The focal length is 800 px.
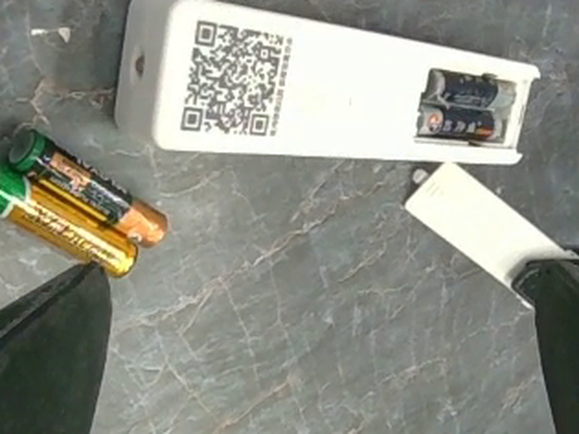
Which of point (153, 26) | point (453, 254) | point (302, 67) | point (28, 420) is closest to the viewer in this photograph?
point (28, 420)

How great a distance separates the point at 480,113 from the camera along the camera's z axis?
0.839ft

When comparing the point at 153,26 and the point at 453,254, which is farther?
the point at 453,254

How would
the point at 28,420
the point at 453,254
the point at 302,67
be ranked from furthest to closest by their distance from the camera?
the point at 453,254 > the point at 302,67 > the point at 28,420

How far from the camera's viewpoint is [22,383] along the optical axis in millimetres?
108

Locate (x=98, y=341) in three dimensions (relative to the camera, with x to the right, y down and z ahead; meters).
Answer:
(-0.034, 0.022, 0.145)

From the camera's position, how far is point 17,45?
17.4cm

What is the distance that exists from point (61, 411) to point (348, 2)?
0.495 ft

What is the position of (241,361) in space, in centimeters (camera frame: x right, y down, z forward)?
(-1.4, 4.3, 24.5)

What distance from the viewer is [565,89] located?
1.050ft

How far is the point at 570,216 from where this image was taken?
0.351m

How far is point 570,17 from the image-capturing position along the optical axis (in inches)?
12.12

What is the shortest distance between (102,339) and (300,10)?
11.5cm

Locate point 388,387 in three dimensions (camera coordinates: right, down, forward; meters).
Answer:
(0.037, 0.063, 0.298)

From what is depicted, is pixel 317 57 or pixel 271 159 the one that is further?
pixel 271 159

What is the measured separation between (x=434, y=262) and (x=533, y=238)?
0.038 meters

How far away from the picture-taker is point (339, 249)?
0.848ft

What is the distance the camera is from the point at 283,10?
217 millimetres

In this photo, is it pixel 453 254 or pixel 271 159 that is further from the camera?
pixel 453 254

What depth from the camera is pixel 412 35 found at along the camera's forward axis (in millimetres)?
252

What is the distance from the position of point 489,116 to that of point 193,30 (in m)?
0.122

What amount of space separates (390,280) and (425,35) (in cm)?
8.6

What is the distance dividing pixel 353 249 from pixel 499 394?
0.440 feet
